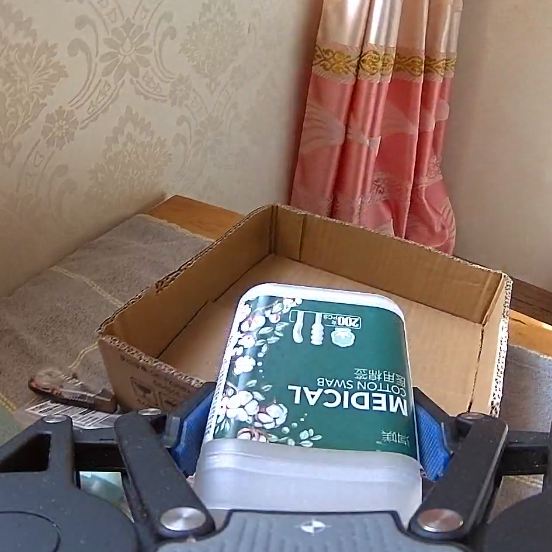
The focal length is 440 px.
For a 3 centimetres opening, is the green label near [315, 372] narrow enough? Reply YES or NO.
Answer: NO
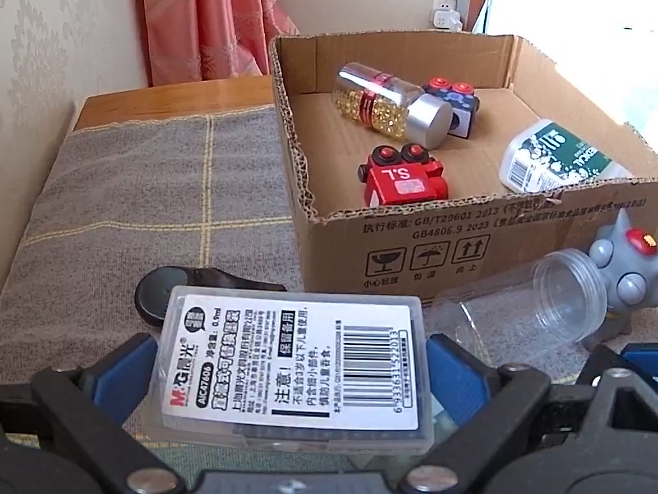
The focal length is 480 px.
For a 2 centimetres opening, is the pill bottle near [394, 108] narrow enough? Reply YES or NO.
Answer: NO
